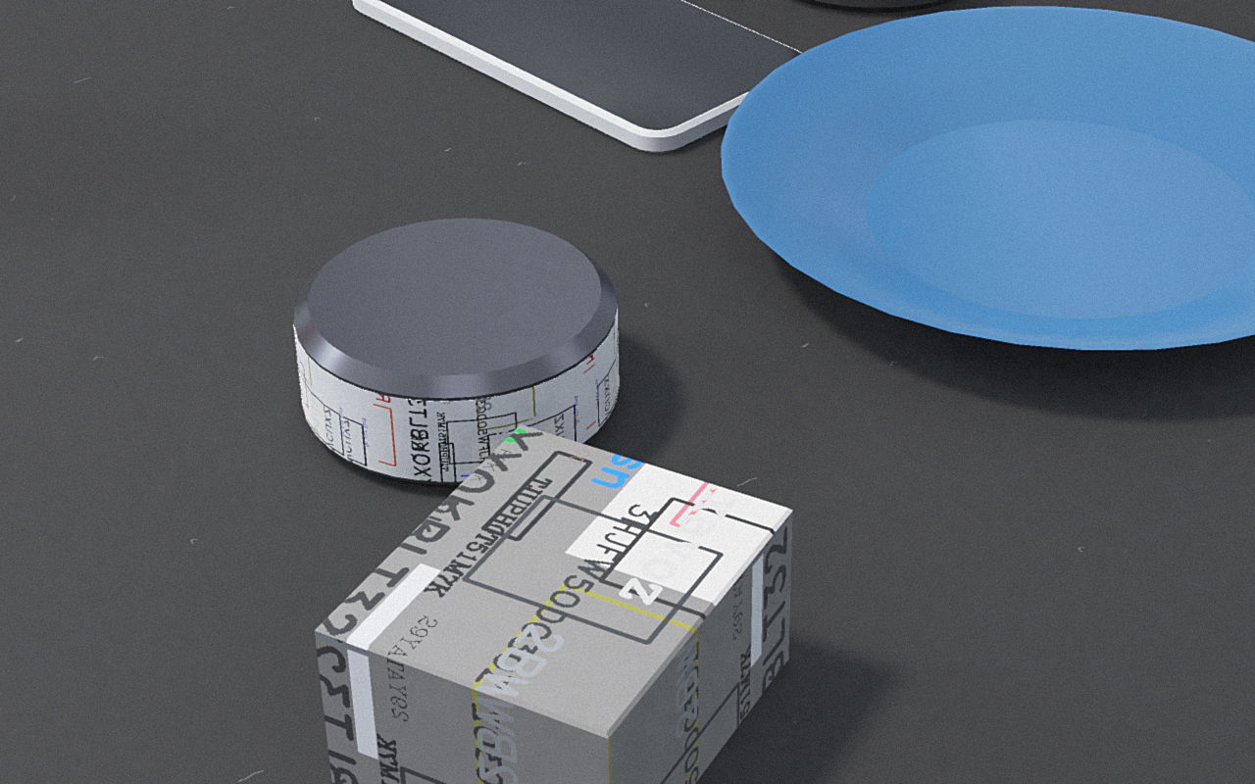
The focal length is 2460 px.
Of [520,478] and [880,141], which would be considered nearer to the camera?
[520,478]

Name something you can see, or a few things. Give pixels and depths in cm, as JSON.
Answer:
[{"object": "box", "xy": [560, 627], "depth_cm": 51.7}, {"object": "plate", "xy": [1015, 174], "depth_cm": 75.4}]

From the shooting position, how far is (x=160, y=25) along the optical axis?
2.812 ft

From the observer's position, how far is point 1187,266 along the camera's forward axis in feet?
2.327

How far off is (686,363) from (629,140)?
0.401ft

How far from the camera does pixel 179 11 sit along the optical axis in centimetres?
86.6

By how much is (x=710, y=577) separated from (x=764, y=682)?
0.046 meters

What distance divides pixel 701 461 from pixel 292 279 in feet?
0.488

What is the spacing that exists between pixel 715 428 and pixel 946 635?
10.0 centimetres

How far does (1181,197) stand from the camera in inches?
29.18

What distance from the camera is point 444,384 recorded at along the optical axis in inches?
24.16

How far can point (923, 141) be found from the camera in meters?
0.772

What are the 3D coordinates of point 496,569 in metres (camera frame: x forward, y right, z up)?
(0.534, -0.028, -0.039)

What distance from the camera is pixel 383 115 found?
2.627ft

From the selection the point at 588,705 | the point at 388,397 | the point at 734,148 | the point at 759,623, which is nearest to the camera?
the point at 588,705

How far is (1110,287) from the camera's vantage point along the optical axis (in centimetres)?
70.0

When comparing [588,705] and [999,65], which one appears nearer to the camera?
[588,705]

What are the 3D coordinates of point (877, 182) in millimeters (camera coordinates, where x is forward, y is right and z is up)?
(751, 76, 64)
